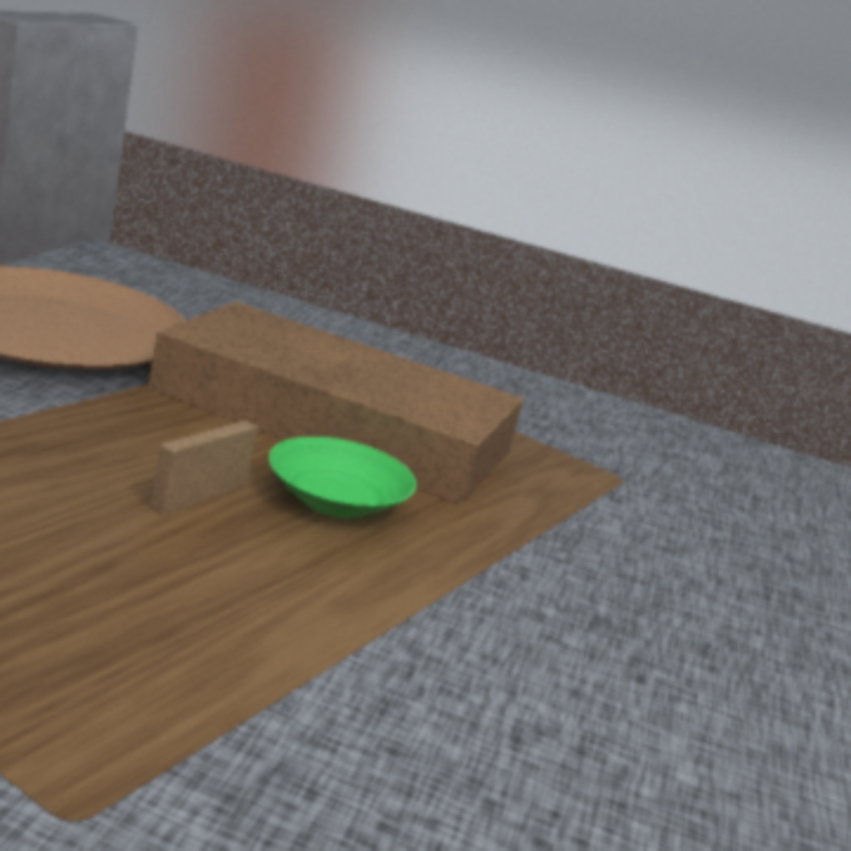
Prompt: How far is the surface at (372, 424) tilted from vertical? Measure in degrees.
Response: 1

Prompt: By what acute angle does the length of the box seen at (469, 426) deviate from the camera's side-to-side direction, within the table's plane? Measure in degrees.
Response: 20

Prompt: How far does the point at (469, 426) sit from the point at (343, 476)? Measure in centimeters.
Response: 8.8

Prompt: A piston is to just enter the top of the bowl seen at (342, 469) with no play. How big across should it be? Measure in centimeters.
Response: 8.6

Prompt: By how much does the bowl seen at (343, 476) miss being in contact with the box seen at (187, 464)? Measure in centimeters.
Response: 1.0

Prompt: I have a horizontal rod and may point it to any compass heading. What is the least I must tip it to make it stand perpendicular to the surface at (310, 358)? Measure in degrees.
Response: 90

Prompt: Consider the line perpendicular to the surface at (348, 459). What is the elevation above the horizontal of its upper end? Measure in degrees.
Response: 47

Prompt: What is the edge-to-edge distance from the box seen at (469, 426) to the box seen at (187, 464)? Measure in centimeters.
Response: 7.9

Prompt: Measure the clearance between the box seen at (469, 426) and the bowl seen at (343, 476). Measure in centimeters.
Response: 1.4

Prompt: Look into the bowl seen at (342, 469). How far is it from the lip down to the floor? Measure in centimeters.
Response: 1.8

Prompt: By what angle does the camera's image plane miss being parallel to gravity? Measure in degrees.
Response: 21

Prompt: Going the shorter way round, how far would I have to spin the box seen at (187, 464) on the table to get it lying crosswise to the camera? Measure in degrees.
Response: 57

